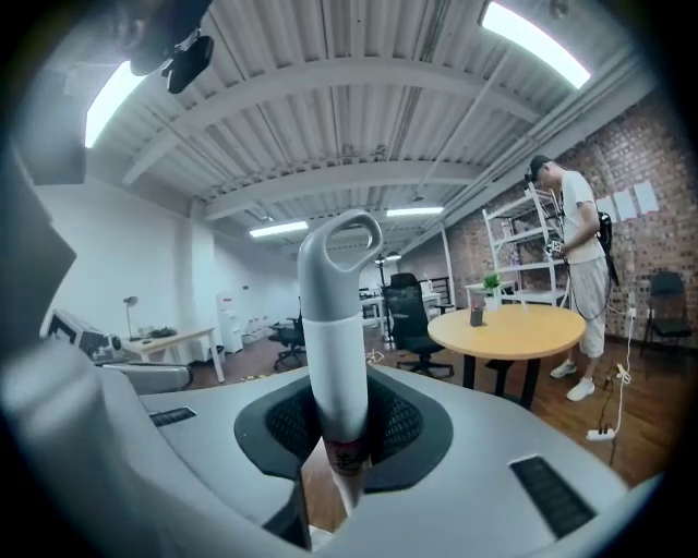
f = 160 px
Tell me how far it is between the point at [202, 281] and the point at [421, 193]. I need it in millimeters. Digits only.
6054
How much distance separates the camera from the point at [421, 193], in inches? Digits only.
165.8
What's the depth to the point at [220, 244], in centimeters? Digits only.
402.2
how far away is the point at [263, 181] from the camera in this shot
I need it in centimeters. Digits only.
300.6
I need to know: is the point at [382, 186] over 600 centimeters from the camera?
No
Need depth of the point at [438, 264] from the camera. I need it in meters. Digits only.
6.240
